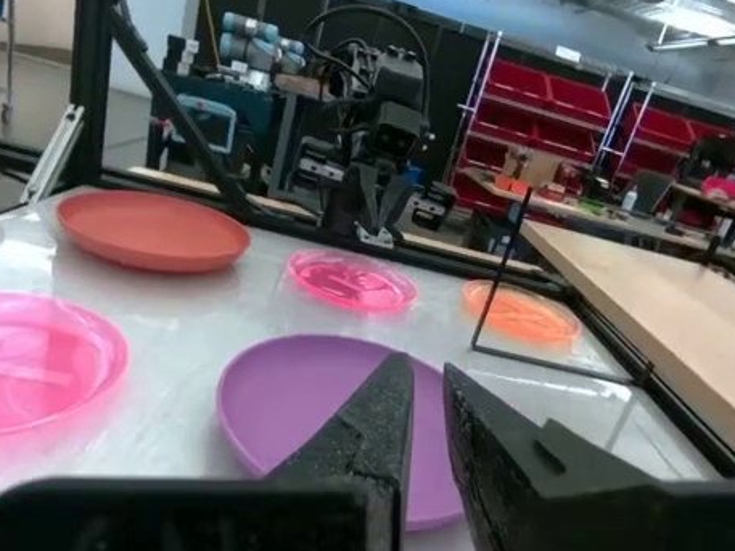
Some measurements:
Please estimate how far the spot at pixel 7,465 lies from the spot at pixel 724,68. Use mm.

Roughly 5567 mm in a straight line.

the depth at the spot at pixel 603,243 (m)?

The camera is 0.490 m from the spot at pixel 603,243.

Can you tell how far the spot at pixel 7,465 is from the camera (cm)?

Its depth is about 26.3 cm.

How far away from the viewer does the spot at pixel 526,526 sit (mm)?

I'd say 60 mm.

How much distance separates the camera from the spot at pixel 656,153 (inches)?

The camera is 161.7 in from the spot at pixel 656,153.

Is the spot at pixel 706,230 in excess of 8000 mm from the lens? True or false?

False.

